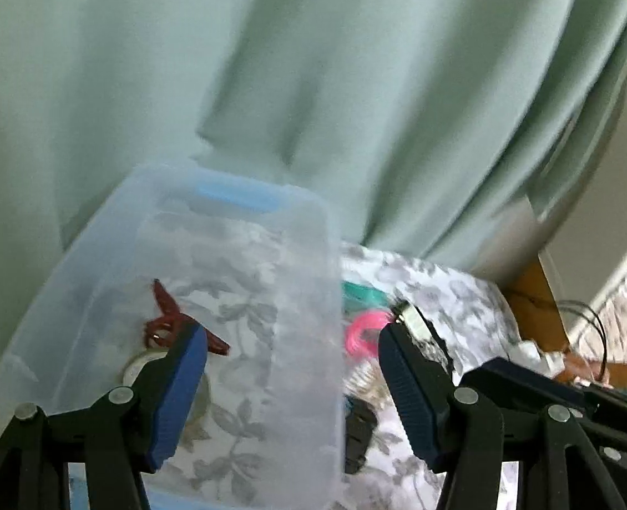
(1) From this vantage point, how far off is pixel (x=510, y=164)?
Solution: Roughly 41.9 centimetres.
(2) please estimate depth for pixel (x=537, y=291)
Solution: About 51.9 centimetres.
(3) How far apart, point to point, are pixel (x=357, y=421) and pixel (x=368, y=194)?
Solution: That's roughly 32.8 centimetres.
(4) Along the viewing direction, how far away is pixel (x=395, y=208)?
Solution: It's about 49.4 centimetres away.
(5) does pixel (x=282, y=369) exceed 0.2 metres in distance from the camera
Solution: yes
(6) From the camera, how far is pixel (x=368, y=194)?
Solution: It's 50.9 centimetres away.
